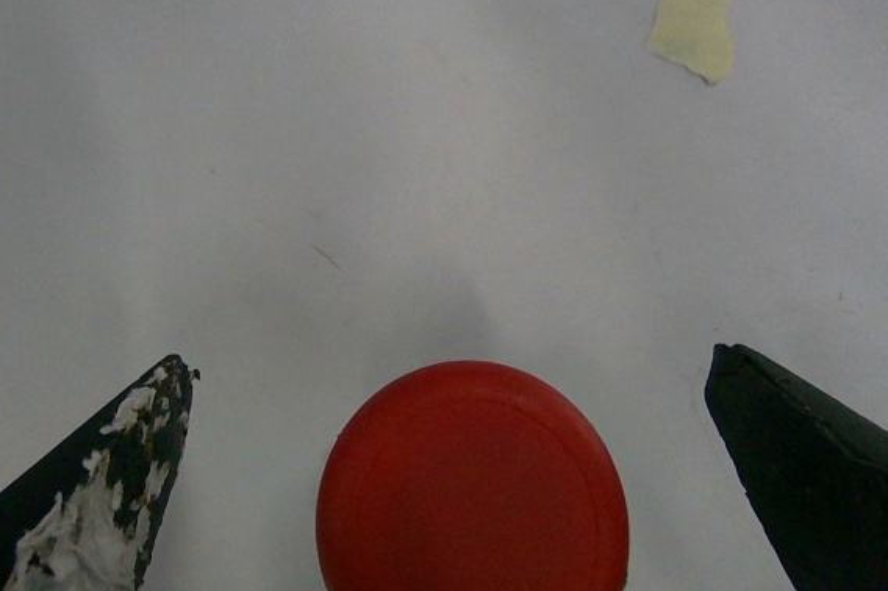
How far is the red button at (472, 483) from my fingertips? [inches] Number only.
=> 1.1
